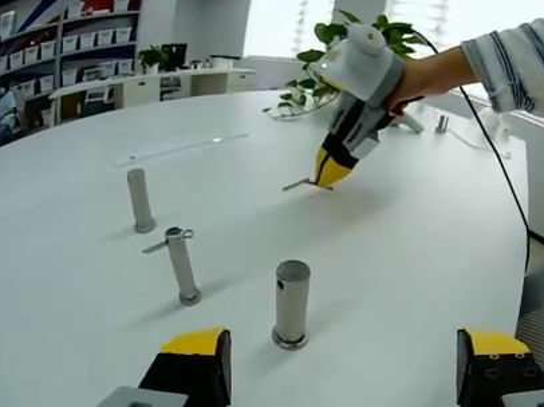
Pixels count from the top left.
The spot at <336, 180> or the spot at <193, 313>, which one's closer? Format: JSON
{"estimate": "spot at <193, 313>"}

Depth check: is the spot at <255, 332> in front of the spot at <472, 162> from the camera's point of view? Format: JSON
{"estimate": true}

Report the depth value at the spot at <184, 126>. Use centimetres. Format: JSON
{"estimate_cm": 67.6}

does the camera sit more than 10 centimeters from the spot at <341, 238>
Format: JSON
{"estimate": true}

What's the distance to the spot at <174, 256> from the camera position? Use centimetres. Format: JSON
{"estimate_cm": 19.0}

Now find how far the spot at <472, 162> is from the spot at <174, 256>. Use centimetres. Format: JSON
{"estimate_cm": 73.0}

